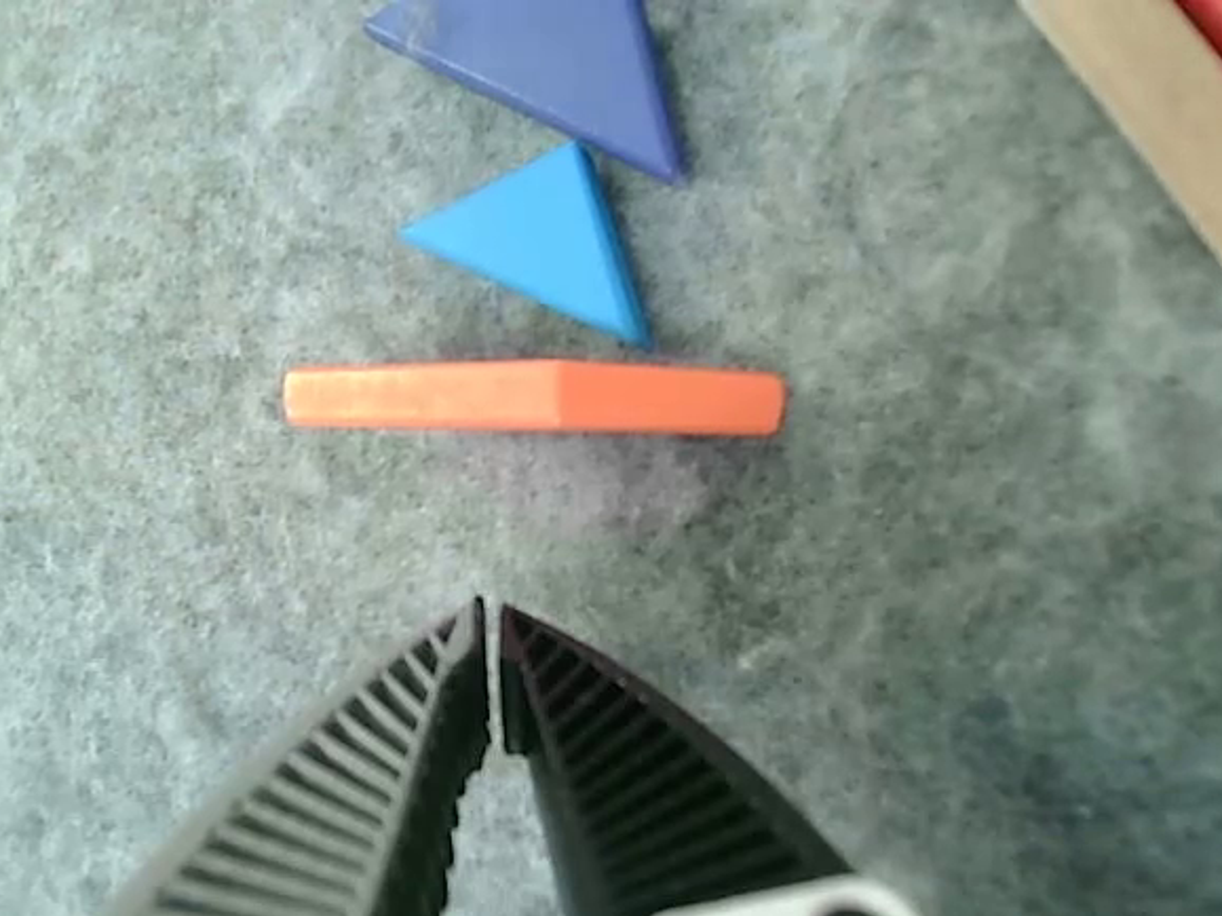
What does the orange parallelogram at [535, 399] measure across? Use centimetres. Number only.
1.0
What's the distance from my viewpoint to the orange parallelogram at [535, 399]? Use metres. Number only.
0.137
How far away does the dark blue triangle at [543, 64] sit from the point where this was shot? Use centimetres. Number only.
16.6
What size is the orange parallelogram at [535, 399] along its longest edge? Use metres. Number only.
0.084
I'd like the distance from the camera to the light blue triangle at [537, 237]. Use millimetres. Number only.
166
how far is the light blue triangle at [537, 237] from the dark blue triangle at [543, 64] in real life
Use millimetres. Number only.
30
